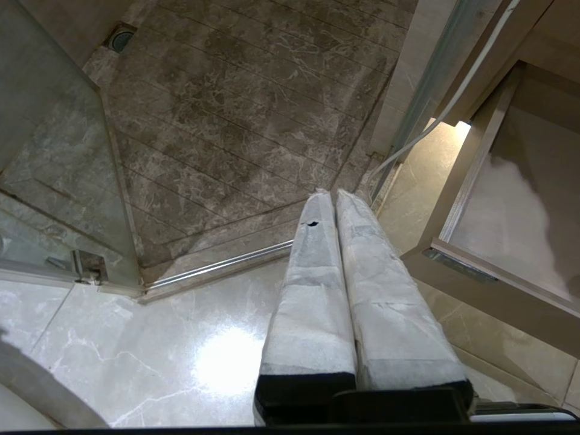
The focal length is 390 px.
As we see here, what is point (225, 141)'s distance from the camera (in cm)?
103.1

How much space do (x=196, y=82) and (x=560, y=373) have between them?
1.160 metres

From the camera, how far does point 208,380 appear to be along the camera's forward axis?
0.896m

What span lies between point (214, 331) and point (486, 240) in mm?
620

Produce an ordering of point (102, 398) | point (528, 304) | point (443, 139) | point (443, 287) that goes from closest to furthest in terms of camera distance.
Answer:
point (528, 304)
point (443, 287)
point (102, 398)
point (443, 139)

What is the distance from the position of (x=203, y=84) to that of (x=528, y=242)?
867 mm

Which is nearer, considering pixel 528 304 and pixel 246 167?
pixel 528 304

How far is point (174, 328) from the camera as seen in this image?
0.926 m

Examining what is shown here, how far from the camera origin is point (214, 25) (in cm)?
113.1

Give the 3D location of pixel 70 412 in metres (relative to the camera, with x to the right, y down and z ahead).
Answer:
(-0.491, 0.437, 0.882)

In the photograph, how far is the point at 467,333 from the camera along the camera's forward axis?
92.3 centimetres

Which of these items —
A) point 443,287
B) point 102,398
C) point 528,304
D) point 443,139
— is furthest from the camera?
point 443,139

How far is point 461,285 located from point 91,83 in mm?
960

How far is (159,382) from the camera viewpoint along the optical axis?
896mm

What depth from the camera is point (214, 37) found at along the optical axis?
1119 millimetres

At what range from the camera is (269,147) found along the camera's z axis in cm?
102.7

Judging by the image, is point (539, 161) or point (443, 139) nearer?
point (539, 161)

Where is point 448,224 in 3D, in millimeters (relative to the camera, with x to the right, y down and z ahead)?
(241, 11, 601)

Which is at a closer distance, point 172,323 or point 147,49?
point 172,323

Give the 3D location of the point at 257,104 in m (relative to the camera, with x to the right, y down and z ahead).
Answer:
(-0.089, -0.300, 1.061)

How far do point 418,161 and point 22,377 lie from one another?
1082 millimetres

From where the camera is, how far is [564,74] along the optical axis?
0.614 meters

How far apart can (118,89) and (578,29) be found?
1015 mm
